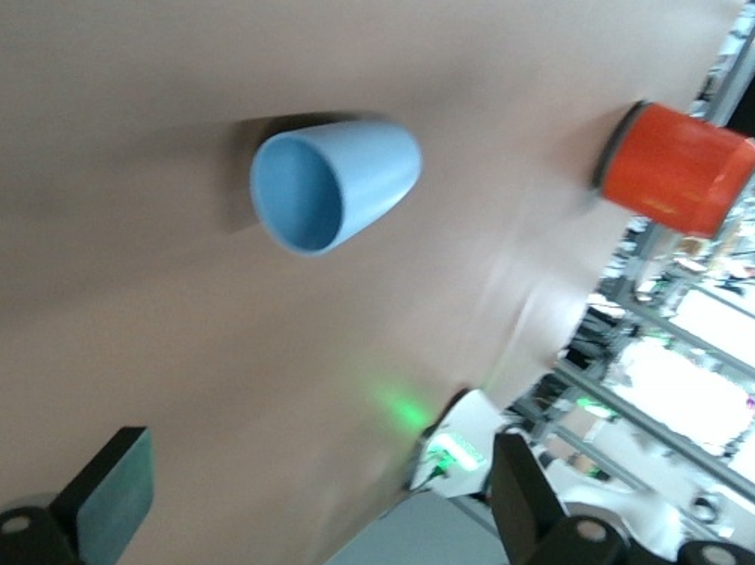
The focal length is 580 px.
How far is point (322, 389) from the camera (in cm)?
60.1
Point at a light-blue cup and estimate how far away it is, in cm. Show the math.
Position in the image: (322, 187)
Edges: (260, 221), (401, 127)
Span in pixels = √((401 - 260)² + (221 - 127)²) = 169 px
Real span ≈ 11.9 cm
Distance = focal length · real span / span in pixels = 580 · 11.9 / 169 = 40.8 cm
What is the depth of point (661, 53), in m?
0.921
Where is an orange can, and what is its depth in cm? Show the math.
Position in the image: (678, 171)
Edges: (611, 139), (738, 195)
Span in pixels = √((738 - 611)² + (195 - 139)²) = 139 px
Real span ≈ 20.0 cm
Distance = focal length · real span / span in pixels = 580 · 20.0 / 139 = 83.5 cm
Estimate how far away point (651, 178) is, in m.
0.909
